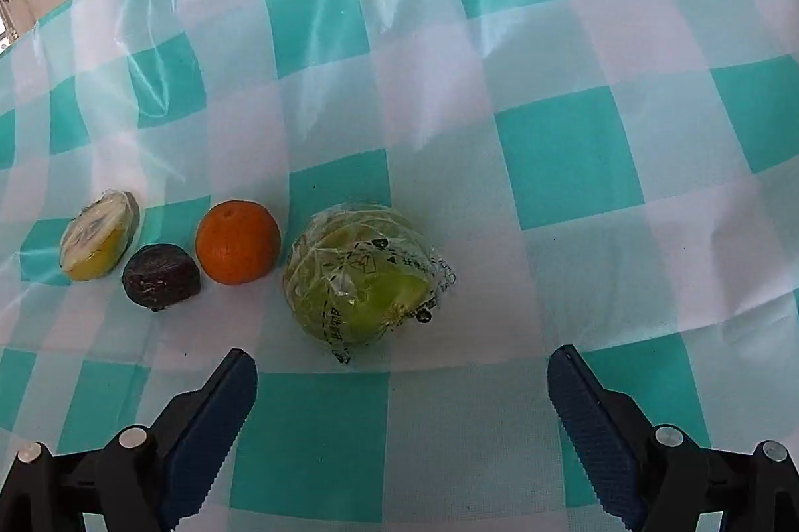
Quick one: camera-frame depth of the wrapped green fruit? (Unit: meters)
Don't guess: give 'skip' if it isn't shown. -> ~0.139 meters
